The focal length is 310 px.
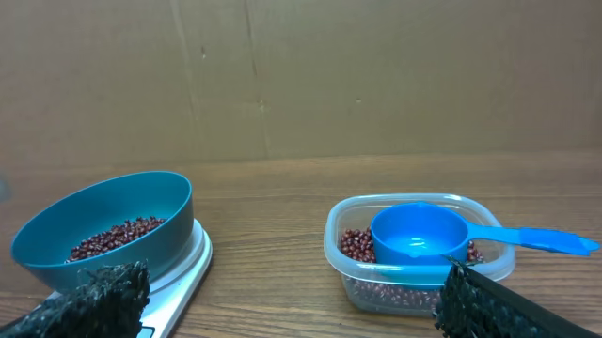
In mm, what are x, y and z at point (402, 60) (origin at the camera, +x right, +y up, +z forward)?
(184, 191, 540)

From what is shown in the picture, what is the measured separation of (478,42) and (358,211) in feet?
1.288

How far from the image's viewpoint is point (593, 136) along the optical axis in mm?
545

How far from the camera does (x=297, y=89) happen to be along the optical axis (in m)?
0.589

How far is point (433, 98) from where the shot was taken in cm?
55.8

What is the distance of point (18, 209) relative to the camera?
0.562 meters

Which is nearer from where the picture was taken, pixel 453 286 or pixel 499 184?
pixel 453 286

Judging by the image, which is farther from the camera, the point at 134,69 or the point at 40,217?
the point at 134,69

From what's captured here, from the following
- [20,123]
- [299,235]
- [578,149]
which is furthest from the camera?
[20,123]

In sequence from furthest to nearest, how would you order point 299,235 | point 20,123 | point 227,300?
point 20,123, point 299,235, point 227,300

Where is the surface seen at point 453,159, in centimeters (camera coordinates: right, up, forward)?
(28.8, 1.6, 56.3)

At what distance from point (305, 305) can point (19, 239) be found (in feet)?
0.922

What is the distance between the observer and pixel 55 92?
26.15 inches

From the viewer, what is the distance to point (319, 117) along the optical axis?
0.605 metres

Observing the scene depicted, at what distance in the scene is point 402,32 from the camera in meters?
0.522

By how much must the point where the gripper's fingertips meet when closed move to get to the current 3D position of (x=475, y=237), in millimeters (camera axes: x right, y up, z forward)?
(151, -25, 164)

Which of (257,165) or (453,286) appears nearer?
(453,286)

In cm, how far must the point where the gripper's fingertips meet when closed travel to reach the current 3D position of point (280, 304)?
23.9

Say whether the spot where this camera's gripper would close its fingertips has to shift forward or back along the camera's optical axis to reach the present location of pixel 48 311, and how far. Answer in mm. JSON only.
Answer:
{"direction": "back", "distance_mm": 33}

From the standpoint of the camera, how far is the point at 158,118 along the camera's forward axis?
65.6 centimetres

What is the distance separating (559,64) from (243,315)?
622 millimetres

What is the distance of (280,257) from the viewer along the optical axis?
37.3cm

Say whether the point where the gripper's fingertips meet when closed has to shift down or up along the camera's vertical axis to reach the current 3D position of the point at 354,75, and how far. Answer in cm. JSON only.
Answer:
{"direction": "up", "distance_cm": 20.5}

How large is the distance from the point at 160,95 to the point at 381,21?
0.455 metres

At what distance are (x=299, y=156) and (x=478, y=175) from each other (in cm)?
33.1

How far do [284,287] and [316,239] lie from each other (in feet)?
0.279

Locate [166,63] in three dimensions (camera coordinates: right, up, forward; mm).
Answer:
(-263, 207, 602)
